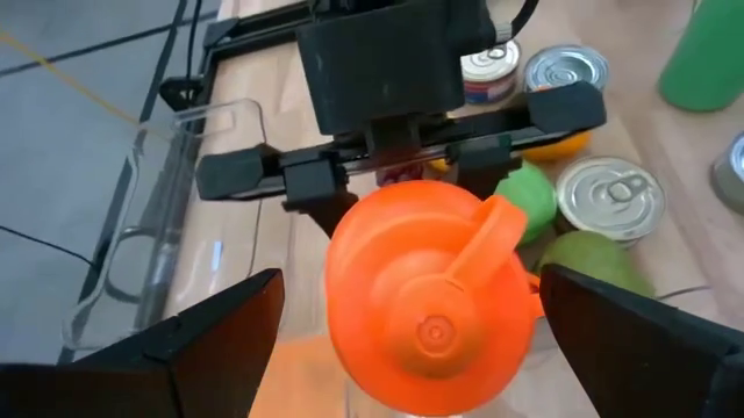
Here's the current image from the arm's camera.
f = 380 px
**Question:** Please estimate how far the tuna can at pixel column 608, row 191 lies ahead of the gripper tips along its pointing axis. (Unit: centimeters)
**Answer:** Roughly 21.8 centimeters

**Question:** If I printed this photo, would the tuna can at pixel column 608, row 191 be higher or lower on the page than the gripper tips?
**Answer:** Higher

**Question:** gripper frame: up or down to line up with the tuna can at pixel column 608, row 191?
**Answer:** Down

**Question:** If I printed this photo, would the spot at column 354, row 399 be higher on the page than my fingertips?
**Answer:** No

